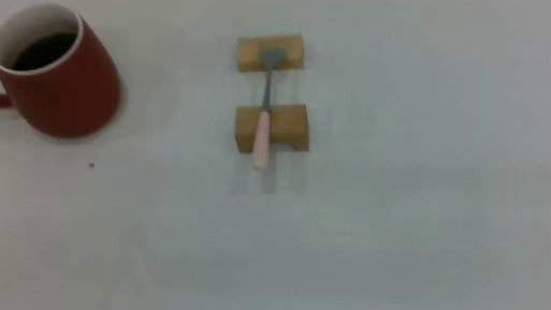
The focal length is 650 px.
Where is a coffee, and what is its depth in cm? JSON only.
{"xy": [51, 47], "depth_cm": 59.5}
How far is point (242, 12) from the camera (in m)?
0.674
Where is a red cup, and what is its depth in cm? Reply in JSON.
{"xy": [68, 98], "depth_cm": 56.2}
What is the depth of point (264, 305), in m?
0.515
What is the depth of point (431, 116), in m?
0.593
